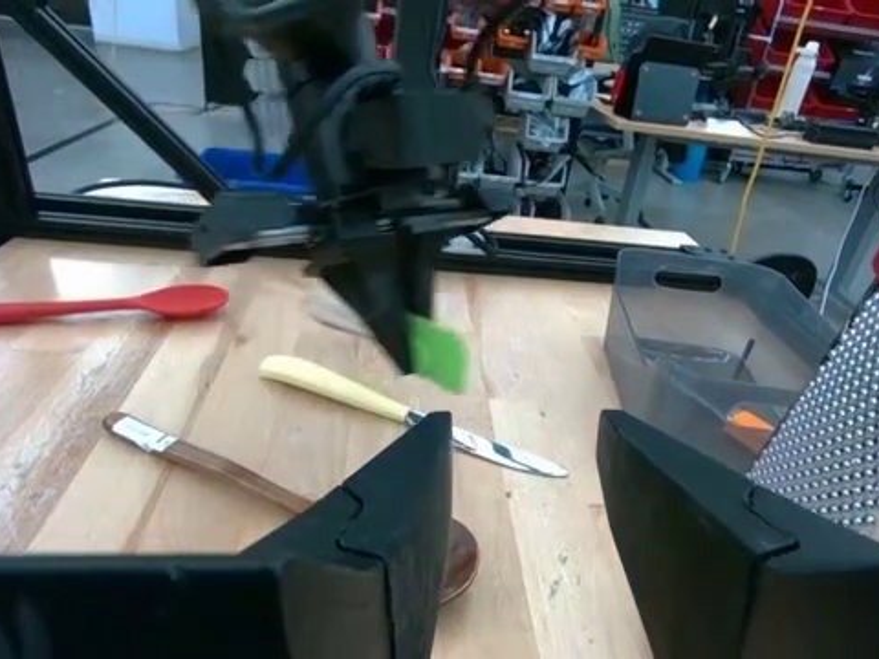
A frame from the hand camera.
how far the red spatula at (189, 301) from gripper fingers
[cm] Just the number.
41.6
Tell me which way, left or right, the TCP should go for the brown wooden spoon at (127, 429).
left
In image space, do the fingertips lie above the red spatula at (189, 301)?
Nope.
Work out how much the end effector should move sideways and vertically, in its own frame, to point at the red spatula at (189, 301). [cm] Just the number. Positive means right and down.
[-22.6, 8.1]
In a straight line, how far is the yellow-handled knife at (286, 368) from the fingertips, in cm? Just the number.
32.4
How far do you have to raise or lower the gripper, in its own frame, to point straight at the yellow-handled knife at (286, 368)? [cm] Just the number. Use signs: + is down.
10.8
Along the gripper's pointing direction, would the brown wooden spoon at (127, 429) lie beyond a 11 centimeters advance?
Yep.
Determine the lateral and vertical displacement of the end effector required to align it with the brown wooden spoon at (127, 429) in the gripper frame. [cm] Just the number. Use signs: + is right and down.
[-20.8, 11.6]
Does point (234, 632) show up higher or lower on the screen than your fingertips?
Lower.
